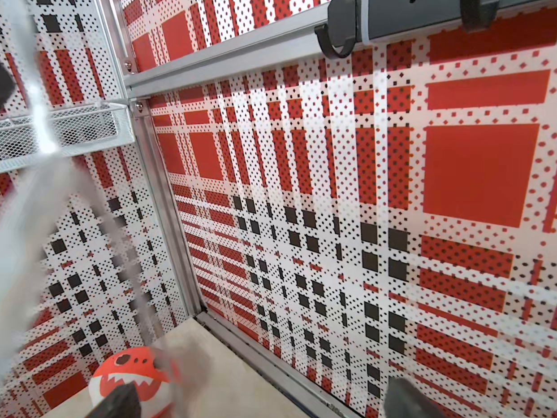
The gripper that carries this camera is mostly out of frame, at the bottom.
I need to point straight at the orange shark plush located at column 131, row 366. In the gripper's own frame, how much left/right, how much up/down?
left: 0.194 m / down: 0.278 m
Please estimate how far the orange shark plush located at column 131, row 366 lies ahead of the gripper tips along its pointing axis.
~0.259 m
